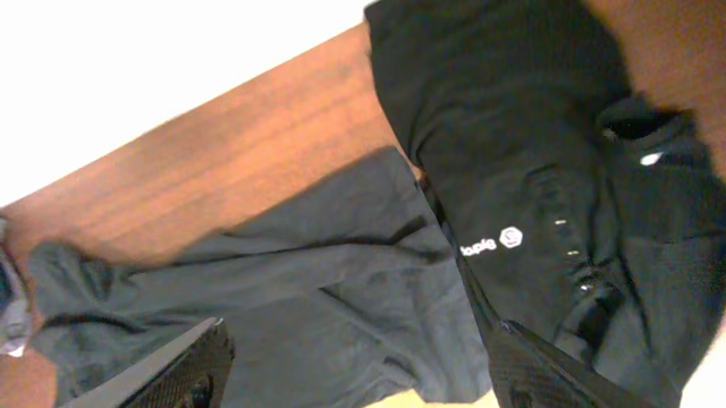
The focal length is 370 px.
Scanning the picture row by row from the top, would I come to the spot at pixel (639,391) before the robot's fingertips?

No.

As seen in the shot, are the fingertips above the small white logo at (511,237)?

No.

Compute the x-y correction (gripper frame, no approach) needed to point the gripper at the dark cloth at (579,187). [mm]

Right: 249 mm, down: 87 mm.

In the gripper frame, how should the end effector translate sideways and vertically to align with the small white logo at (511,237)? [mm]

Right: 175 mm, down: 144 mm.

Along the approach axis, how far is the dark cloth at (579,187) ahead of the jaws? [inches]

12.5 in.

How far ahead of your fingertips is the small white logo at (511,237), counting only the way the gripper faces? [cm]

30.4 cm.

